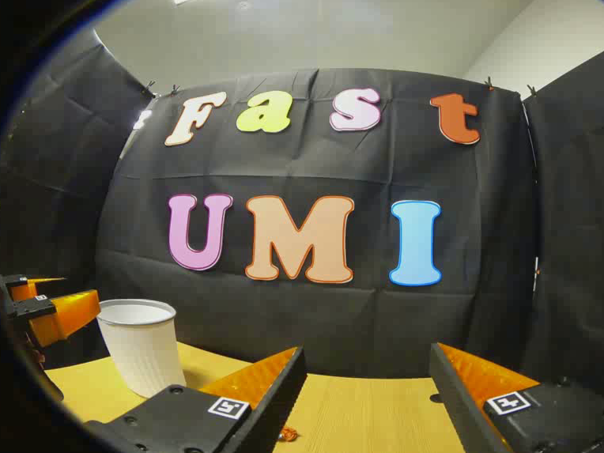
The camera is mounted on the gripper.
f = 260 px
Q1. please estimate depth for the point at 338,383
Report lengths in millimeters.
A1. about 635 millimeters

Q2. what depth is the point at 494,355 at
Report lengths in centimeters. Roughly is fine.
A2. about 58 centimeters

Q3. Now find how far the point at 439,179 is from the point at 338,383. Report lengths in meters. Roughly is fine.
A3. about 0.81 meters

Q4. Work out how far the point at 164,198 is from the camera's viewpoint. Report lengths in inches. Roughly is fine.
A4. about 39 inches

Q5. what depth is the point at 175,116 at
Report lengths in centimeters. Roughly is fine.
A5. about 109 centimeters

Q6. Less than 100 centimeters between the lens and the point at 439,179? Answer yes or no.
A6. yes

